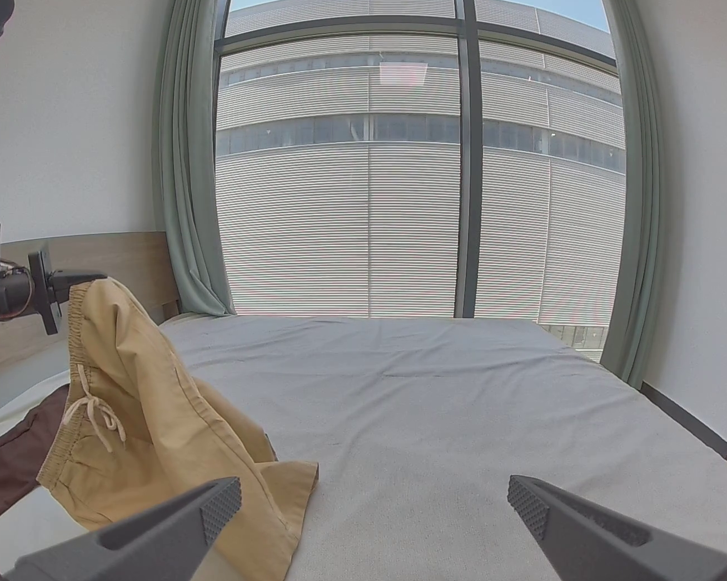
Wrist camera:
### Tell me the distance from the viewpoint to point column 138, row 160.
It's 4 ft away.

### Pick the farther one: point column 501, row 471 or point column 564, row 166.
point column 564, row 166

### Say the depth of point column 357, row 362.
The depth is 3 ft.

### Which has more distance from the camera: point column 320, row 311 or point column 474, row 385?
That's point column 320, row 311.

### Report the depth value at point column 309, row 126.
About 5 ft from the camera.

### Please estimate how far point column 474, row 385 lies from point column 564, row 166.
Close to 5 ft.

